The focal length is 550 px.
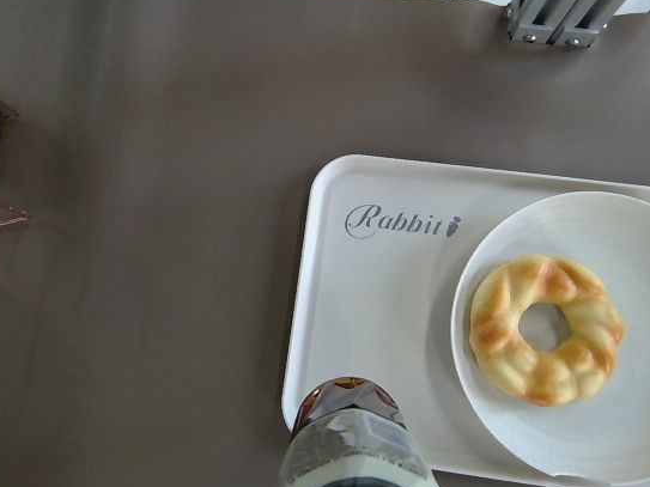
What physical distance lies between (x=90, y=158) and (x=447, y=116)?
0.291 m

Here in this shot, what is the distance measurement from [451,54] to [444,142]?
0.073 metres

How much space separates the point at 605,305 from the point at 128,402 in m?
0.354

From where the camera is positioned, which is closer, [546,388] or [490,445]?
[546,388]

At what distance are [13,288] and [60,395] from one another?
0.094 m

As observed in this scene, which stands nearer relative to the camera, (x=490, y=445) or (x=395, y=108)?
(x=490, y=445)

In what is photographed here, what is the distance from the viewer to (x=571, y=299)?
0.388 m

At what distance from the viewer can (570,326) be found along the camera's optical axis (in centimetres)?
40.0

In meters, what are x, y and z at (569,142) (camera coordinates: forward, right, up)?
(0.428, 0.188, 0.078)

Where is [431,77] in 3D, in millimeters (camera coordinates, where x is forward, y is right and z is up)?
(441, 85, 133)

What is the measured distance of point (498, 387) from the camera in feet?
1.286

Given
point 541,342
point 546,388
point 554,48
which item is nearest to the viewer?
point 546,388

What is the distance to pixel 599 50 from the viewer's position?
0.435 m

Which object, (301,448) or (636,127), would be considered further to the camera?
(636,127)

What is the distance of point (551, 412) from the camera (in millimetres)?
402

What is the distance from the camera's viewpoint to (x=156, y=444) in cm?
42.0

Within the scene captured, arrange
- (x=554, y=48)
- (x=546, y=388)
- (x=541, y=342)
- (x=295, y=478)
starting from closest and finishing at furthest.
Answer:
(x=295, y=478) → (x=546, y=388) → (x=541, y=342) → (x=554, y=48)

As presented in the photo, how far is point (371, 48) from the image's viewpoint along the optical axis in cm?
44.7

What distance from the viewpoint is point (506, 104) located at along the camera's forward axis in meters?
0.435

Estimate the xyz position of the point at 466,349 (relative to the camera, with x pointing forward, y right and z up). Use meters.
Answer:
(0.403, 0.102, -0.077)

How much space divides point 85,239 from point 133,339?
0.089m

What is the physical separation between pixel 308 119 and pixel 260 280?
0.443 ft

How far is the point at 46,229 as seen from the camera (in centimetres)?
44.5
